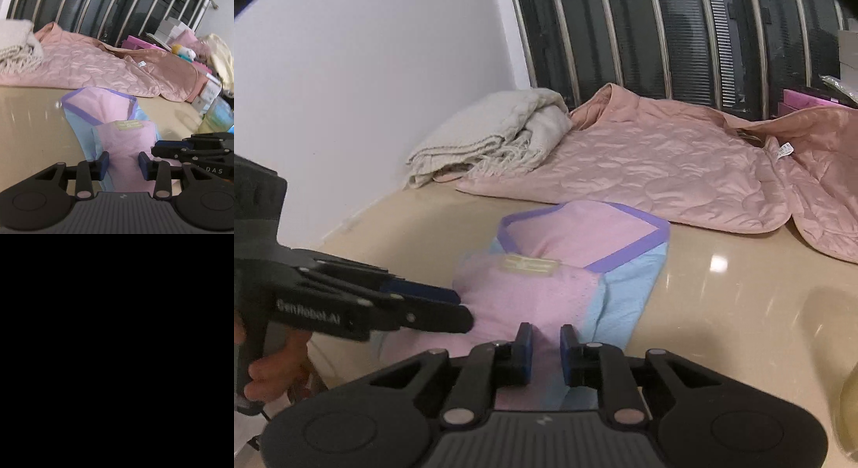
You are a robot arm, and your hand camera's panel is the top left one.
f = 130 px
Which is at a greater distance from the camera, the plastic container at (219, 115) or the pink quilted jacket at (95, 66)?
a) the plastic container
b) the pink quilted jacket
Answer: b)
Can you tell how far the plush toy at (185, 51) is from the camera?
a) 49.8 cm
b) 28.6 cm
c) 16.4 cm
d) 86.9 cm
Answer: a)
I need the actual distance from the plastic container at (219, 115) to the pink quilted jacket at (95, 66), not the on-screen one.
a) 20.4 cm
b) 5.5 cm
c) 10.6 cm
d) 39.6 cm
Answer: d)
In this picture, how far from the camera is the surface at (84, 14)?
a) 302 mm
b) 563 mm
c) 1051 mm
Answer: b)
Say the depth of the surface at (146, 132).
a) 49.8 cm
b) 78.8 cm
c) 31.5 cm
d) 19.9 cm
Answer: d)
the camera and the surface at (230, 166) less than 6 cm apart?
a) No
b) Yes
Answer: a)
